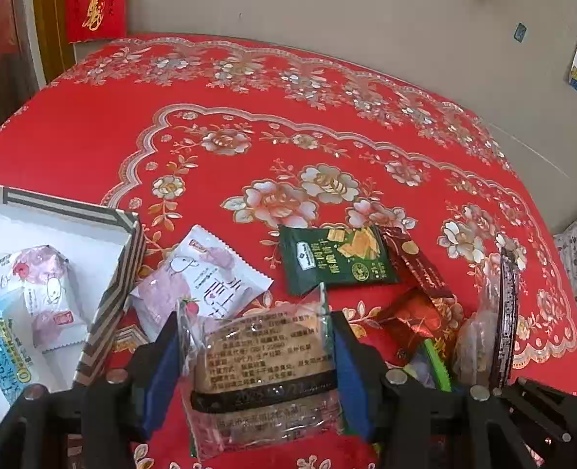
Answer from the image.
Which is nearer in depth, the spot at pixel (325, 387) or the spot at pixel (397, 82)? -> The spot at pixel (325, 387).
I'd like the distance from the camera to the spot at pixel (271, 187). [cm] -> Roughly 25.4 cm.
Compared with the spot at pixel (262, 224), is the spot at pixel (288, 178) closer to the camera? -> No.
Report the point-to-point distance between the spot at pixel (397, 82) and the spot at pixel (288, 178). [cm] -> Roughly 44.7 cm.
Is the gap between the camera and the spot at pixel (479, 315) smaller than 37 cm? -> Yes.
